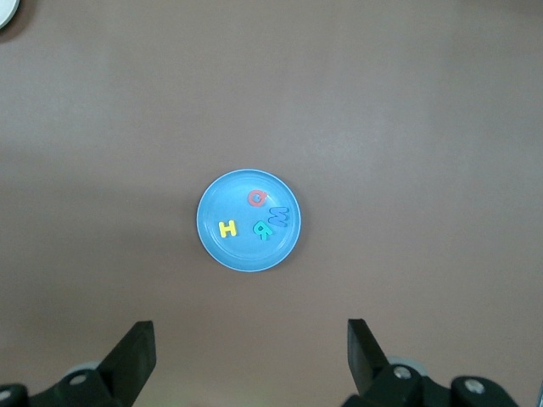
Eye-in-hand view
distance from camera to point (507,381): 26.3 in
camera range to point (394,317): 26.0 in
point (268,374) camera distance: 26.9 in
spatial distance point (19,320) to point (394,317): 30.7 in
